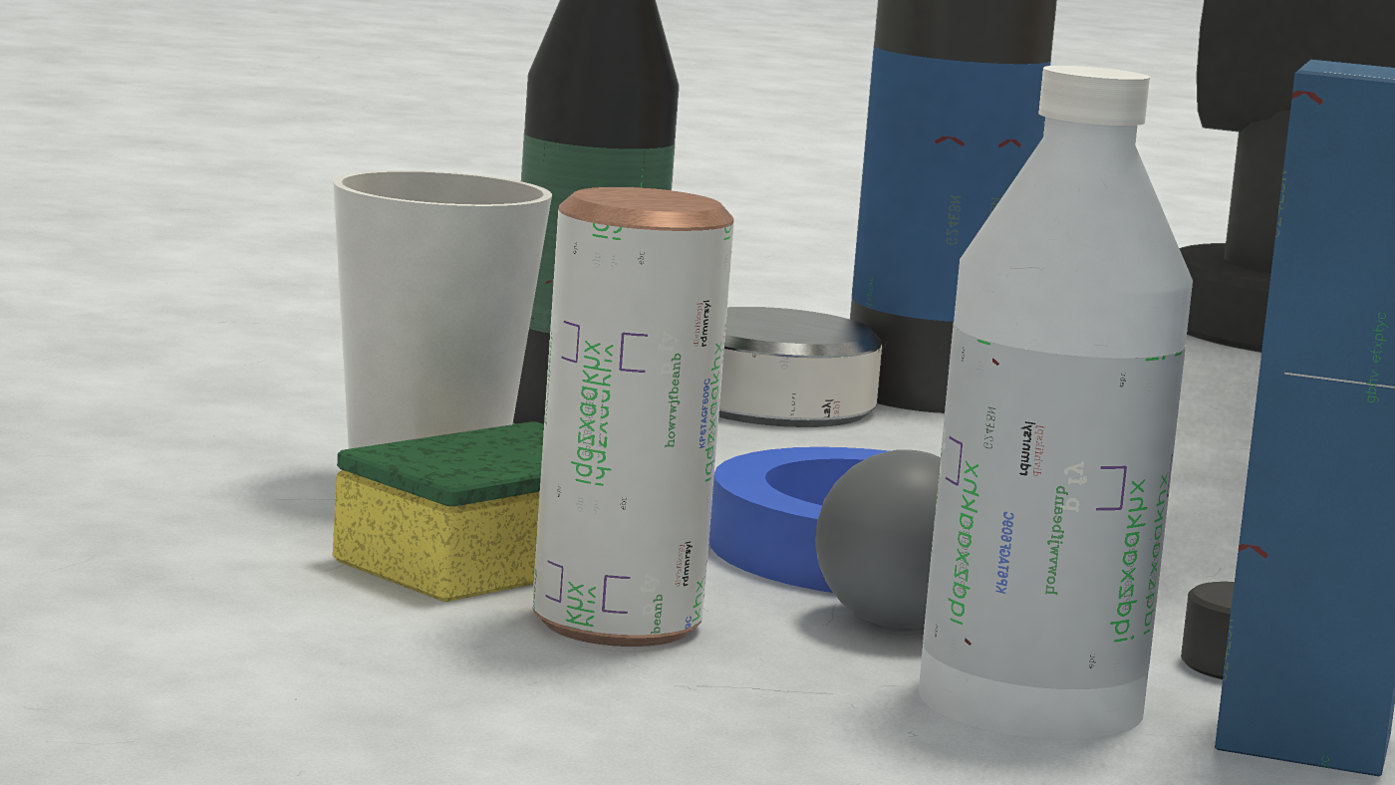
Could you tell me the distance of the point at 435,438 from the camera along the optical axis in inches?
38.21

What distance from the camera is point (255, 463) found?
1070 mm

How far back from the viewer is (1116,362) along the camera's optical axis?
808 mm

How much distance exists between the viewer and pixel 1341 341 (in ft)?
2.625

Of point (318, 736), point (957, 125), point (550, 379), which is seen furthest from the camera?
point (957, 125)

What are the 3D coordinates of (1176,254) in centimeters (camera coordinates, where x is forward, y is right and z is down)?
(82.2, 13.5, -3.9)

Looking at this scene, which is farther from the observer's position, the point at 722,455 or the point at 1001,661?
the point at 722,455

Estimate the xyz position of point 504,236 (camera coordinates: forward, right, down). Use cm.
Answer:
(100.3, -6.6, -5.4)

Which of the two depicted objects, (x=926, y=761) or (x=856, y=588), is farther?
(x=856, y=588)

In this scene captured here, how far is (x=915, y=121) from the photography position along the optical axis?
4.009 ft

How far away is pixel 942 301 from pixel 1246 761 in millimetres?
436

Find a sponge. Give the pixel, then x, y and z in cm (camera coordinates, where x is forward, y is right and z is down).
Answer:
(442, 510), at (91.1, -8.0, 3.7)

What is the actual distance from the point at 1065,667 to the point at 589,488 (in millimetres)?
153

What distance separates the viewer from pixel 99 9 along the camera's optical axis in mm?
2646

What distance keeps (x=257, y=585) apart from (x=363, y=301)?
0.132 meters

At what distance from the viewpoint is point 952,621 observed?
0.838 metres

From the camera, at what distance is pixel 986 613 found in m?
0.829

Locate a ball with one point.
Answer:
(881, 537)

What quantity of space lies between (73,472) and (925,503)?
0.324 meters
